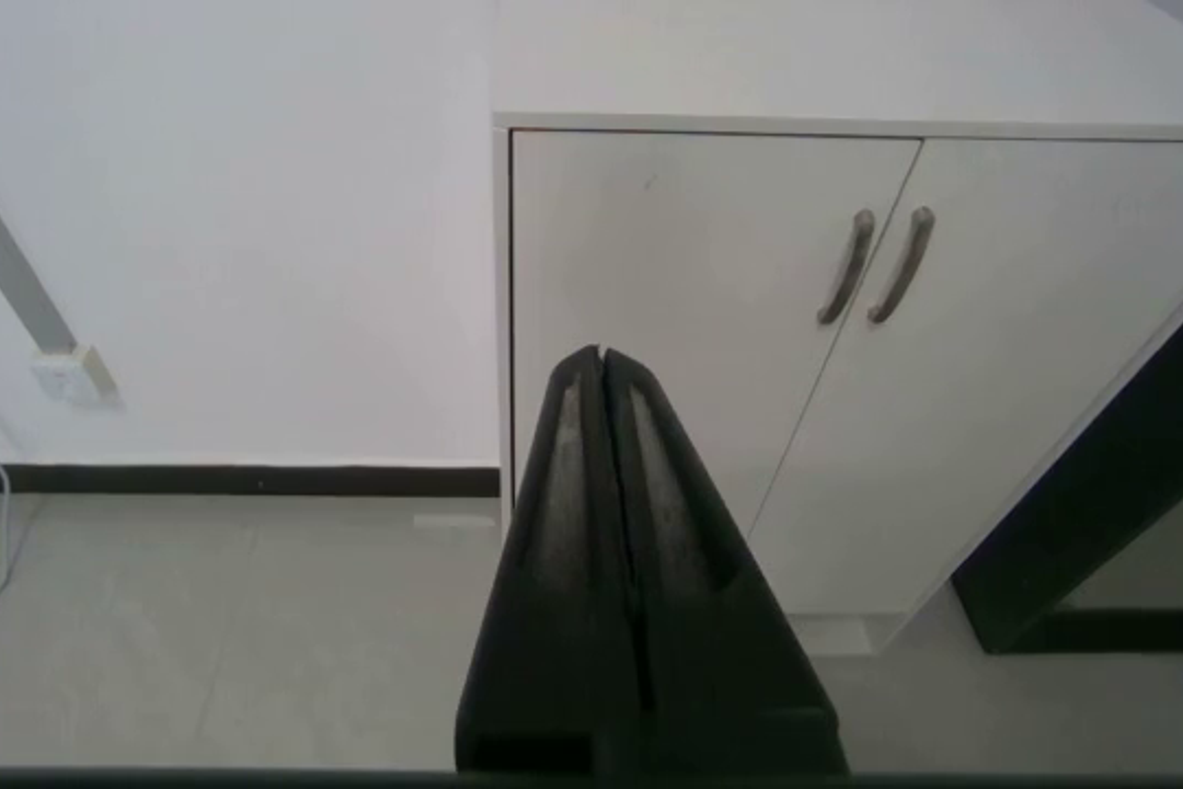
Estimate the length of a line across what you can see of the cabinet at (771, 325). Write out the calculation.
Actual size ~ 49.2 cm
Endpoints: (500, 325), (1177, 325)
Size in pixels = 1177 - 500 = 677 px
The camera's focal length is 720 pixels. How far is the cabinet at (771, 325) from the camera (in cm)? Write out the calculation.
Depth = focal length * actual size / size in pixels = 720 * 49.2 / 677 = 52.3 cm
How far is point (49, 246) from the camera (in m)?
0.777
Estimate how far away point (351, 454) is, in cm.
104.1
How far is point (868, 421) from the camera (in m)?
0.600
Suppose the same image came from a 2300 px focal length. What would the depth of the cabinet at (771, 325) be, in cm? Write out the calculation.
Depth = focal length * actual size / size in pixels = 2300 * 49.2 / 677 = 167.1 cm
